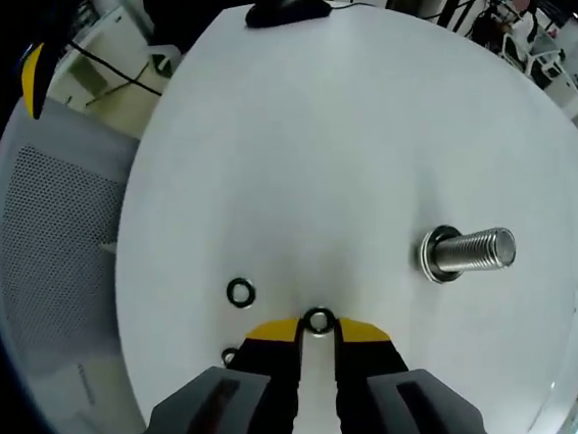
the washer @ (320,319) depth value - 117mm.
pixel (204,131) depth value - 155mm.
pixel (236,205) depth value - 138mm.
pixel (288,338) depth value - 81mm.
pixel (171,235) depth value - 138mm.
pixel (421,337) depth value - 107mm.
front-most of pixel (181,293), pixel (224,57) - Pixel (181,293).
